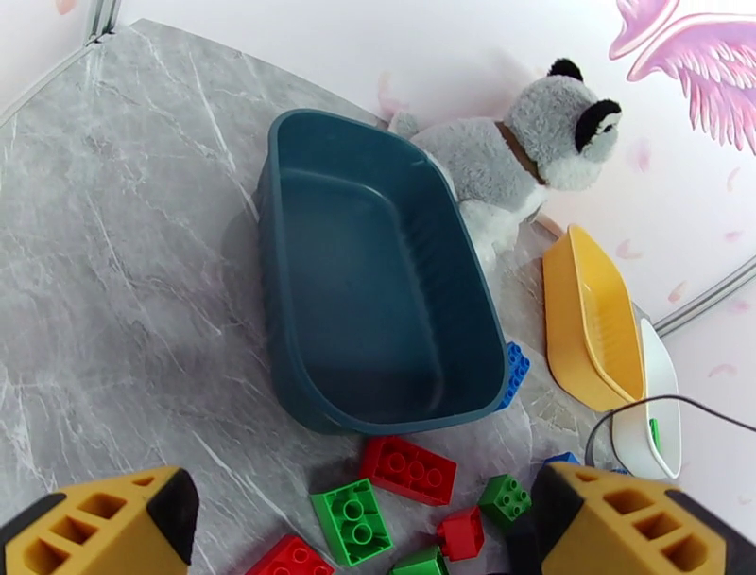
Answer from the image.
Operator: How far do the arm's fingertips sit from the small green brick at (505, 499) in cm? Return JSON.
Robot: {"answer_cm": 23.2}
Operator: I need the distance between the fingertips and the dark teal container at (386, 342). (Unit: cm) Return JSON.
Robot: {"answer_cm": 21.0}
